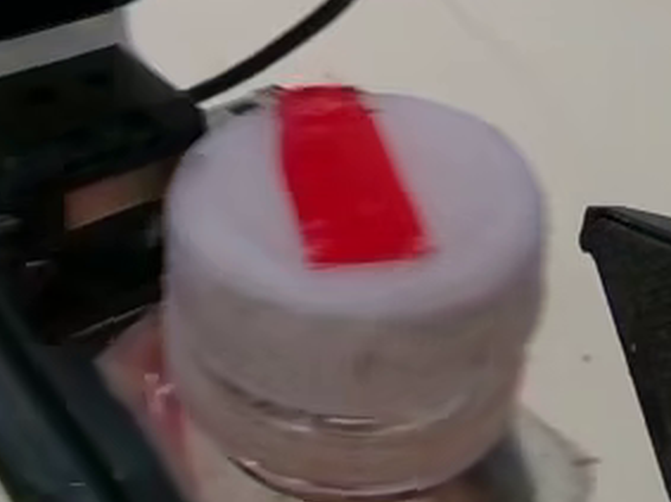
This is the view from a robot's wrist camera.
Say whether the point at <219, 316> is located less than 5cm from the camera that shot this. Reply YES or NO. NO
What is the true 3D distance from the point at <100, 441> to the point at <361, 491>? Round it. around 4cm
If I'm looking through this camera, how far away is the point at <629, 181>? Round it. around 44cm
